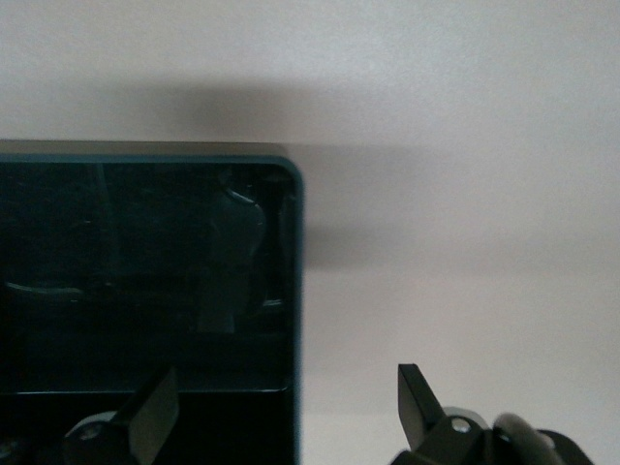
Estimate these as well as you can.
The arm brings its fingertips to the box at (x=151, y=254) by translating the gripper 4.5 in left, 1.1 in up and 5.2 in forward.
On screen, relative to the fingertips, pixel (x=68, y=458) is lower.
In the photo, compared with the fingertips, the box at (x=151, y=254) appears higher.
